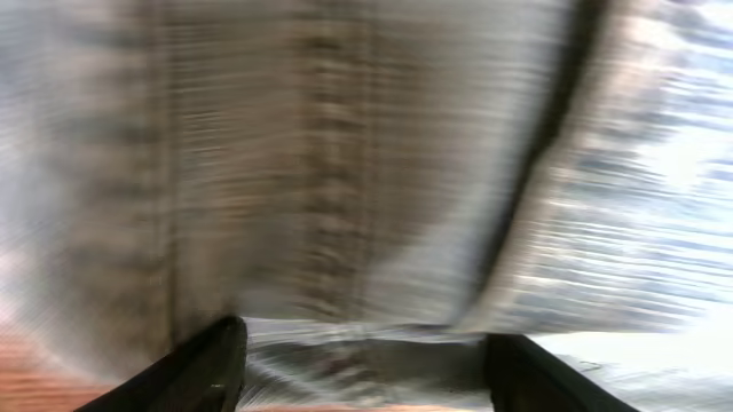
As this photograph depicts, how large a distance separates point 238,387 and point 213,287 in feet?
0.08

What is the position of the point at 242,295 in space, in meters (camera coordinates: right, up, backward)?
(-0.031, -0.022, -0.091)

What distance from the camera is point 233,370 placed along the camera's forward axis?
0.09 metres

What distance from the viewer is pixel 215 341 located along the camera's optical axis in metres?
0.08

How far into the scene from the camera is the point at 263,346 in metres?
0.09

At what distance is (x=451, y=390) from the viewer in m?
0.10

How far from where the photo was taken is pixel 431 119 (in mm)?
79

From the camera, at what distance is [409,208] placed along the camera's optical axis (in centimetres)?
8.4

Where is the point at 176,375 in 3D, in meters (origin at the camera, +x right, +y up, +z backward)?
(-0.033, -0.029, -0.064)

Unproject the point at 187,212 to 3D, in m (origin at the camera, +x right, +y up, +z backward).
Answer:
(-0.042, -0.001, -0.085)

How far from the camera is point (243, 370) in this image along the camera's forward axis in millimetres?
96

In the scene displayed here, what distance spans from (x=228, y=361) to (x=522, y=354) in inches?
2.53

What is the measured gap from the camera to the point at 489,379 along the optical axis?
0.09 m

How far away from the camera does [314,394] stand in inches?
3.90
